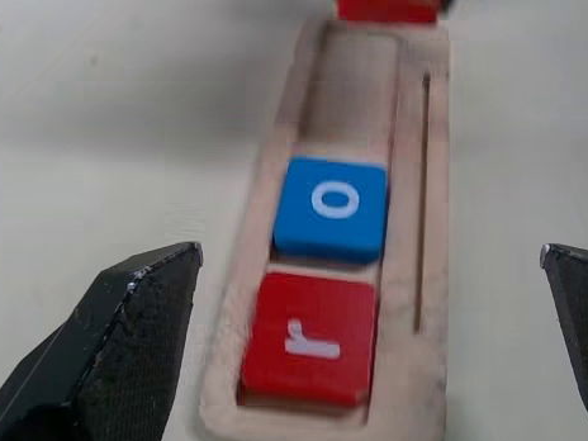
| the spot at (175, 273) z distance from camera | 9.0 centimetres |
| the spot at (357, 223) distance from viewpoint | 14.5 centimetres |
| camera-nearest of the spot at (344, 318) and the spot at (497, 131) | the spot at (344, 318) |
